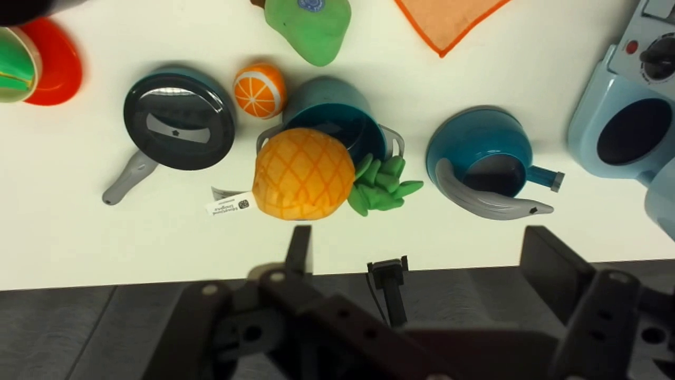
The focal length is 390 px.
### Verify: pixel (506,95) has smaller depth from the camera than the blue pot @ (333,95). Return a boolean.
False

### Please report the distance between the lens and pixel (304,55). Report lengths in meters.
0.367 m.

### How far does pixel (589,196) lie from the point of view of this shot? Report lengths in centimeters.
56.7 cm.

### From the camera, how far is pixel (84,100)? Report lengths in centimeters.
41.4 cm.

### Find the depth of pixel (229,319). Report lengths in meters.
0.107 m.

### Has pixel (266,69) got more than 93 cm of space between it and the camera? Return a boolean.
False

